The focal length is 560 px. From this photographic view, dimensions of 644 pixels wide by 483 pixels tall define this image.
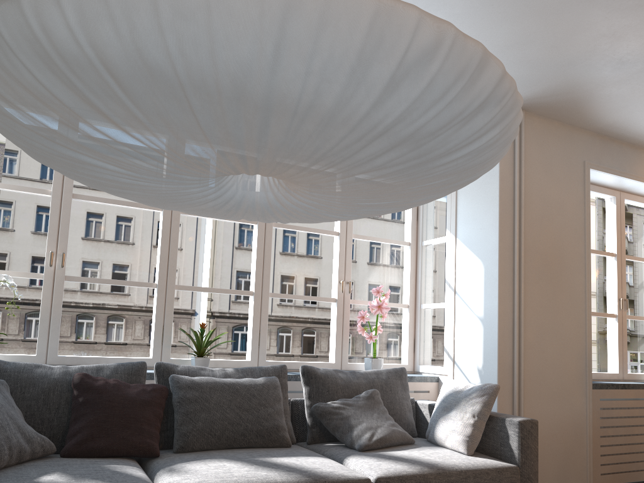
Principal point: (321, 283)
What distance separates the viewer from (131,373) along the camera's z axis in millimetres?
3057

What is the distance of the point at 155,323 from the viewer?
3723 millimetres

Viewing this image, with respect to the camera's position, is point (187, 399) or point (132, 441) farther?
point (187, 399)

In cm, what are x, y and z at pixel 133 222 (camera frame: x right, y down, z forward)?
(-1912, -611, 5628)

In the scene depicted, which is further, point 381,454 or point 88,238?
point 88,238

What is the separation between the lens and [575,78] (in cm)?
358

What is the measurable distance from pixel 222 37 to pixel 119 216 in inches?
2327

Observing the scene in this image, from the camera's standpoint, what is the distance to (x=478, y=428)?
10.5ft

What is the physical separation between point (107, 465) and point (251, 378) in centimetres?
97

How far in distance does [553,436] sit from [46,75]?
3.95 m

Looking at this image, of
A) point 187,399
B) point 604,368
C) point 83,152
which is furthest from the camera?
point 604,368

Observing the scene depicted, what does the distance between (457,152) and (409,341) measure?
3401mm

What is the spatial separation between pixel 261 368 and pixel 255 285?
806 millimetres

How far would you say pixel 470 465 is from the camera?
9.77ft

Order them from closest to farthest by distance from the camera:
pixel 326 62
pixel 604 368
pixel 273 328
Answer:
pixel 326 62 → pixel 604 368 → pixel 273 328

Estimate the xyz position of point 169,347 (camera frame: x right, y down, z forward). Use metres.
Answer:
(-1.03, 0.43, 3.75)

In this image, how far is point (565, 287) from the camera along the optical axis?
13.7 ft

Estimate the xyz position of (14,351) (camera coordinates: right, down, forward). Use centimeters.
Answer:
(-2930, 654, 5303)

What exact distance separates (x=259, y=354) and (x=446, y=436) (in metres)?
1.46

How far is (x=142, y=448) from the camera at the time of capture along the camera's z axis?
2734 millimetres

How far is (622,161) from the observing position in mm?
4605

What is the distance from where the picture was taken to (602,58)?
332cm

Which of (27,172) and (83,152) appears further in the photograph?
(27,172)
